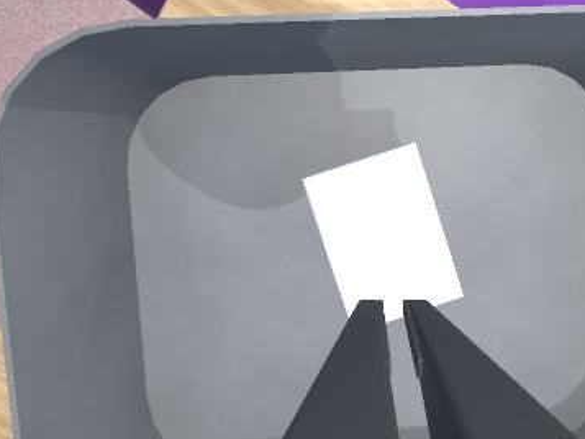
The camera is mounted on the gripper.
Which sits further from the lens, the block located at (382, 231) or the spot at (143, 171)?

The spot at (143, 171) is deeper.

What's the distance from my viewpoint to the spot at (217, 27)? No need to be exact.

12 centimeters, roughly.

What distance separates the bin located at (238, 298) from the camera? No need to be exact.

The camera is 20 centimeters from the bin located at (238, 298).

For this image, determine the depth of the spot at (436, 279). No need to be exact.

15 centimeters, roughly.

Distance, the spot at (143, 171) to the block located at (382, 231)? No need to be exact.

Roughly 12 centimeters.

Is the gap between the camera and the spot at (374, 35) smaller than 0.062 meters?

Nope.

